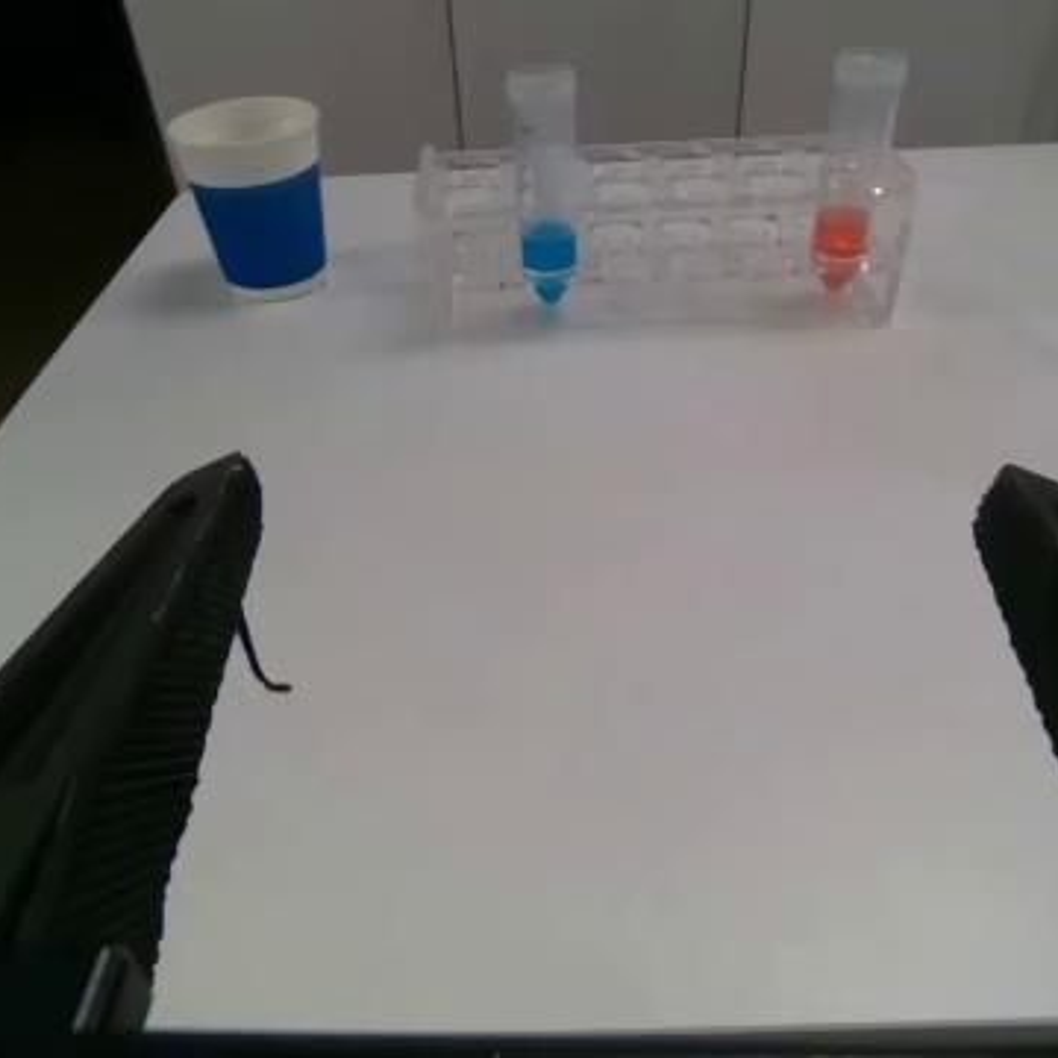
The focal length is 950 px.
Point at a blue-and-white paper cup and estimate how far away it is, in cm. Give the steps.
Pixel: (242, 142)
Edge pixels: (242, 98), (251, 298)
Size in pixels = √((251 - 242)² + (298 - 98)²) = 200 px
Physical size ≈ 10.7 cm
Distance from the camera = focal length · physical size / size in pixels = 950 · 10.7 / 200 = 50.8 cm
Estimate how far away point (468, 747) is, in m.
0.30
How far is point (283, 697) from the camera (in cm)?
32.0
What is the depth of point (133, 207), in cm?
269.8
